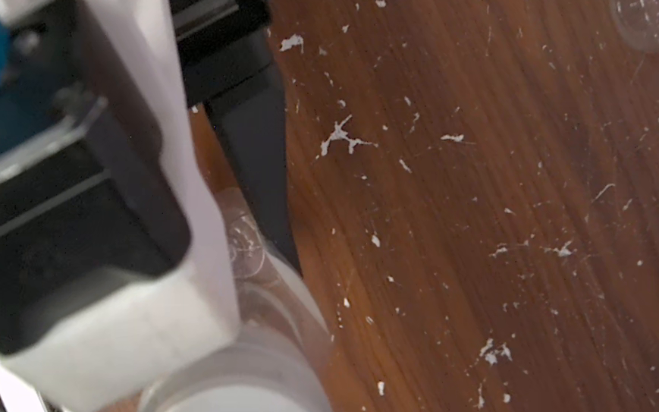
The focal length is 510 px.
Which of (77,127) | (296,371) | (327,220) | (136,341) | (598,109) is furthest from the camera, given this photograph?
(598,109)

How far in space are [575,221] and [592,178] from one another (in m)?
0.027

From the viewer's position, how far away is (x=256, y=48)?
0.453 ft

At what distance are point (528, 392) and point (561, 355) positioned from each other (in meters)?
0.029

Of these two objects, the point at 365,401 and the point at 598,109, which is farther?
the point at 598,109

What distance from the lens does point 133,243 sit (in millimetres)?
60

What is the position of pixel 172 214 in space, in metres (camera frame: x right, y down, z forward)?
(-0.020, 0.001, 0.064)

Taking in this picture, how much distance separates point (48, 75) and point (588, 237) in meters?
0.348

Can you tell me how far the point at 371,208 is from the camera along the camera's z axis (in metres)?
0.316

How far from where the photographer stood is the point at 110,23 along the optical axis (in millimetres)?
70

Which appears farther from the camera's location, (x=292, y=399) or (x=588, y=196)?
(x=588, y=196)

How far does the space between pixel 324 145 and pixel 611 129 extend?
0.174m

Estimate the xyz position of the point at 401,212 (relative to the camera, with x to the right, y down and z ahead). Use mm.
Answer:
(39, 2, 321)

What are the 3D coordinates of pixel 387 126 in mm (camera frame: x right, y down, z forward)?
(31, -45, 316)

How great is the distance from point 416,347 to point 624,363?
0.126m

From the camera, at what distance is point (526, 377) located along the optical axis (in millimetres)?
345

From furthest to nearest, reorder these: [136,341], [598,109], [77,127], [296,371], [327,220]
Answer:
[598,109] > [327,220] > [296,371] > [136,341] > [77,127]

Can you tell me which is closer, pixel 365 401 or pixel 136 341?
pixel 136 341

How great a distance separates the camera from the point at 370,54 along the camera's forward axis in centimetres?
31.2

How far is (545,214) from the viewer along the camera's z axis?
343mm

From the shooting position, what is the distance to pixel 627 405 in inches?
14.23

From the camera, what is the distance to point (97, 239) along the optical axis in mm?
57

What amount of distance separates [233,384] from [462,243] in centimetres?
26.3
